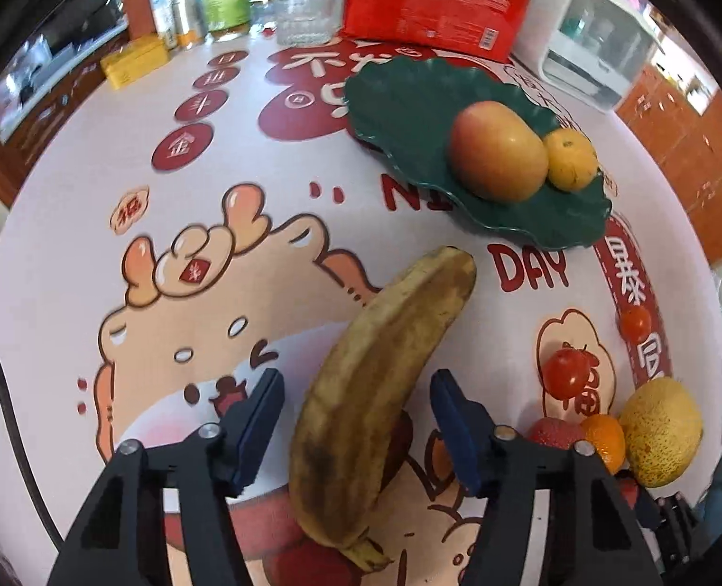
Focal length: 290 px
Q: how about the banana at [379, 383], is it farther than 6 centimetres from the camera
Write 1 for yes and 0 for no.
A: 1
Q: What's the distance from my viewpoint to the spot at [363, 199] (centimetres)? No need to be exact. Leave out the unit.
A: 17
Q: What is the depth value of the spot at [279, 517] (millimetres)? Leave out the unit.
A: 97
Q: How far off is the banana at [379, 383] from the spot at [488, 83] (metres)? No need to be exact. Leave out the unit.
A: 0.32
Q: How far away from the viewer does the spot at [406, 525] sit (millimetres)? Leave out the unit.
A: 101
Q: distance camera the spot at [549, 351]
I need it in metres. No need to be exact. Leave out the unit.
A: 0.14
